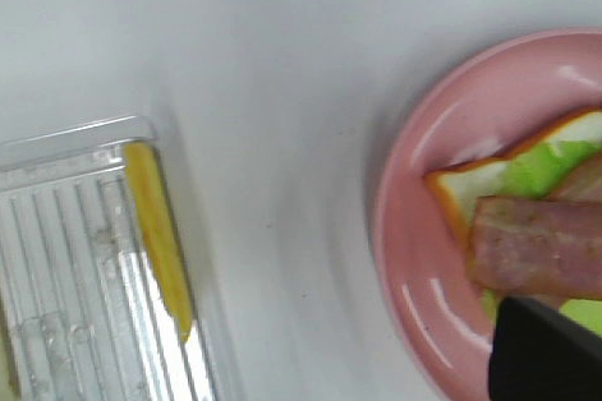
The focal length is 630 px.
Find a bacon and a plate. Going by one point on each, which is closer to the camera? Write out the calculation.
Bacon: pixel (570, 249), depth ~ 28.9 cm
Plate: pixel (531, 79), depth ~ 32.0 cm
Comparison: 28.9 < 32.0
Answer: bacon
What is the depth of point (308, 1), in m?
0.330
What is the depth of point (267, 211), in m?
0.326
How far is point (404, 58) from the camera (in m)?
0.329
